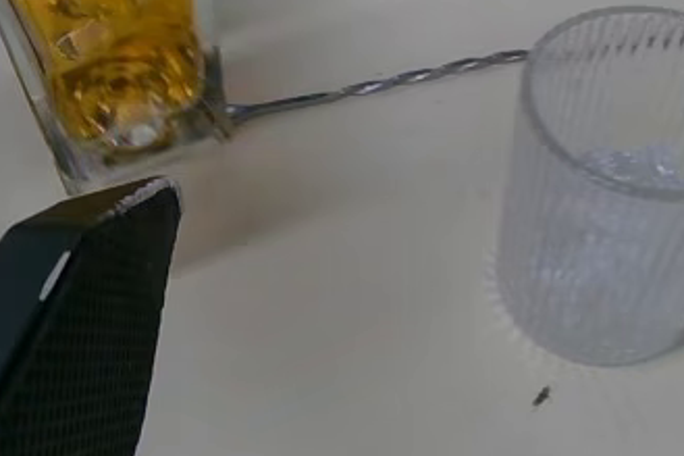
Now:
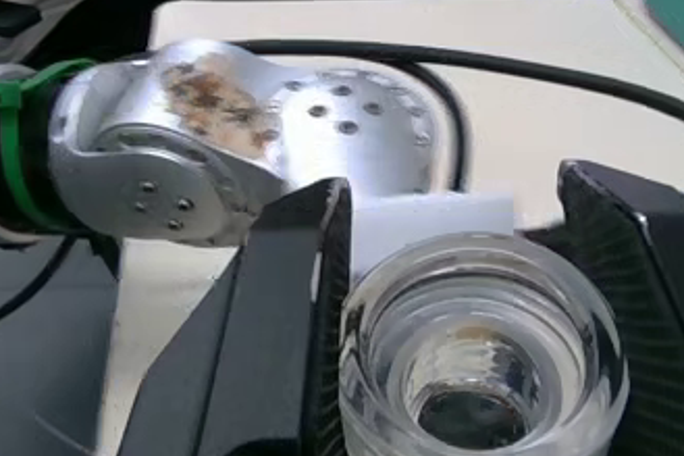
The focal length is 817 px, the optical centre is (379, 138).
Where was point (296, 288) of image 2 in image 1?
on the gripper
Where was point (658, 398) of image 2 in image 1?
on the gripper
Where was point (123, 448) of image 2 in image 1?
on the gripper
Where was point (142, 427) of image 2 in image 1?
on the gripper
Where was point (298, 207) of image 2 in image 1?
on the gripper
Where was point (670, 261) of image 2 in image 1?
on the gripper
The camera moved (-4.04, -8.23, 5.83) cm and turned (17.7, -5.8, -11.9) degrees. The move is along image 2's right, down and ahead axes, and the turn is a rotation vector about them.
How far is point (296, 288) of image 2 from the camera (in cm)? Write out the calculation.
Same point in image 1: it moves with the camera, so can't triangulate
Depth ≈ 7.3 cm
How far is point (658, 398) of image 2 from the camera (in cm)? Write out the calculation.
Same point in image 1: it moves with the camera, so can't triangulate
Depth ≈ 6.9 cm
